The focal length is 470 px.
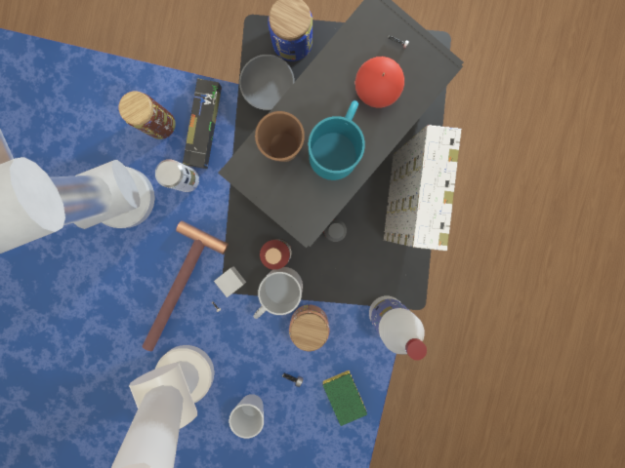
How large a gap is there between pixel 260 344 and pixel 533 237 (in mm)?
1310

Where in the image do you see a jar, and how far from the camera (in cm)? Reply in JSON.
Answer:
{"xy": [291, 29], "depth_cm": 89.0}

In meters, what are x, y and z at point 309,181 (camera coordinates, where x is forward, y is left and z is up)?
(0.737, 0.005, 0.081)

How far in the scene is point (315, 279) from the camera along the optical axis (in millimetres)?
1023

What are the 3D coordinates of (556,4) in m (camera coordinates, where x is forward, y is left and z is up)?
(1.844, -0.948, 0.895)

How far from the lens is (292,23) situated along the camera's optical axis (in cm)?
89.0

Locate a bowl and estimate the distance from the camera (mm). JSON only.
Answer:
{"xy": [266, 81], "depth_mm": 1010}

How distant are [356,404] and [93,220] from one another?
0.64 meters

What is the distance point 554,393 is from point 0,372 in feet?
6.14

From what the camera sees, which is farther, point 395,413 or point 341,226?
point 395,413

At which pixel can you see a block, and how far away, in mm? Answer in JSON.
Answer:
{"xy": [229, 281], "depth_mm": 980}

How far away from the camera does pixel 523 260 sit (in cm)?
186.6

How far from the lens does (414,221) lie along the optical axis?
2.388 ft

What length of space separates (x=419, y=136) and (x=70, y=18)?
1.70 metres

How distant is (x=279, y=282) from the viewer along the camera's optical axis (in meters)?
1.02

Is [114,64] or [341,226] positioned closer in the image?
[341,226]

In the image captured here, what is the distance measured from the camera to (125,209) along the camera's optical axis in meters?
0.89

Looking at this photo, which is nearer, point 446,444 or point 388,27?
point 388,27

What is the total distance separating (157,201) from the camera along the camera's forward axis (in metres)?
1.02

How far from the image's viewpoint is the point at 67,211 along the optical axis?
692 millimetres

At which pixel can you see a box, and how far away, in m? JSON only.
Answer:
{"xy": [202, 124], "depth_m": 0.981}
